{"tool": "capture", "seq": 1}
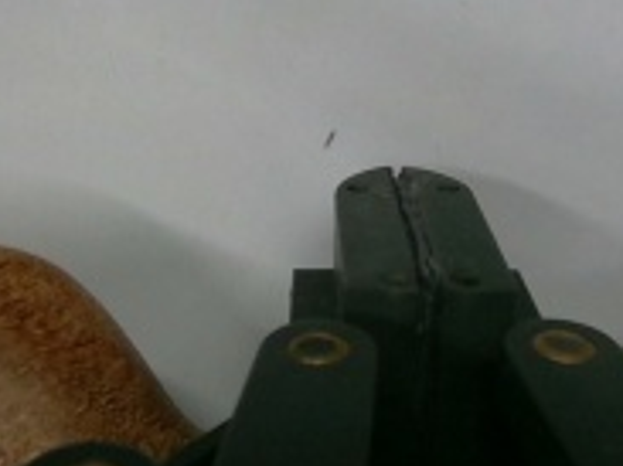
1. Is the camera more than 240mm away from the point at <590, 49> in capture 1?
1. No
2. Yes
1
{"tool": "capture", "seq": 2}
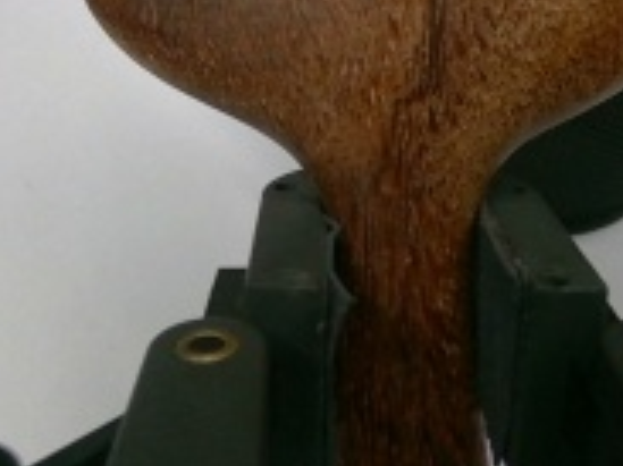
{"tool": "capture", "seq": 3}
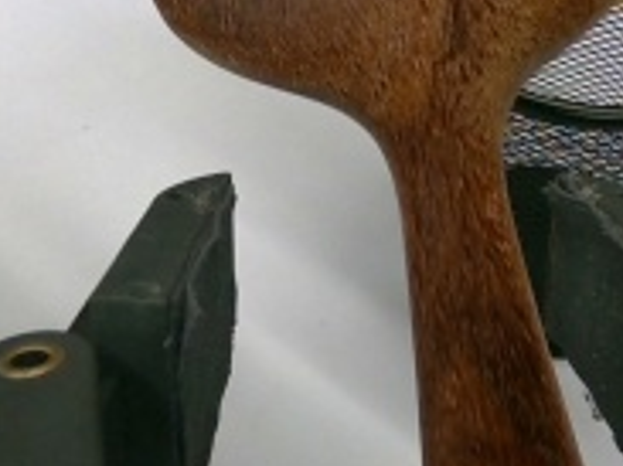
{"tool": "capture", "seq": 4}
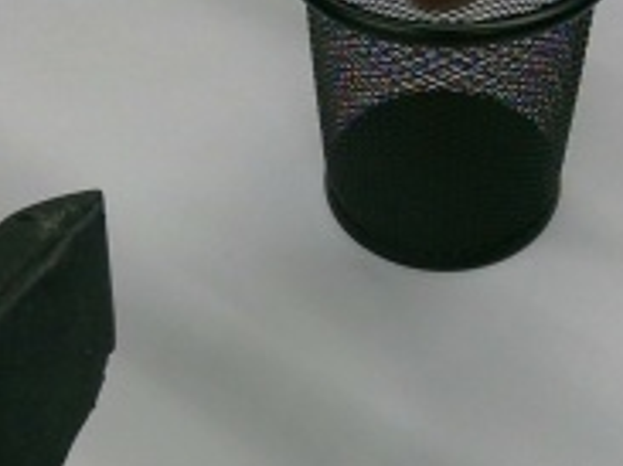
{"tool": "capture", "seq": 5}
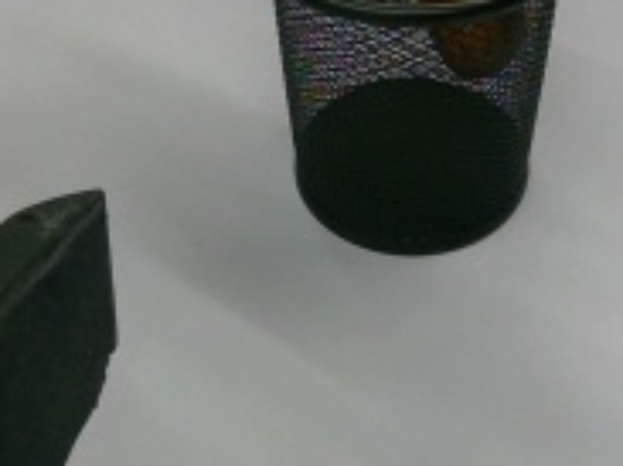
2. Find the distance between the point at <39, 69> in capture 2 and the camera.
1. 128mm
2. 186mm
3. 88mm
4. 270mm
4
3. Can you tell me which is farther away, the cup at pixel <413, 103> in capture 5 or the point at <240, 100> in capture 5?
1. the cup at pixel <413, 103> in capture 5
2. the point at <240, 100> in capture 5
2
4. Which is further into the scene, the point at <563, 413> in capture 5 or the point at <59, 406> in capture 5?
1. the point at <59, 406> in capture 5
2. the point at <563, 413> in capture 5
2
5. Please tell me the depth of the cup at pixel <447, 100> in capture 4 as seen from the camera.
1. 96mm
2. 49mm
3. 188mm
3
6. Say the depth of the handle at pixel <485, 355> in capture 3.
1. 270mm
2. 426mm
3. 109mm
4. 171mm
3
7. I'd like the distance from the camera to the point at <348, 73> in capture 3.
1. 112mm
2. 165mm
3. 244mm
1
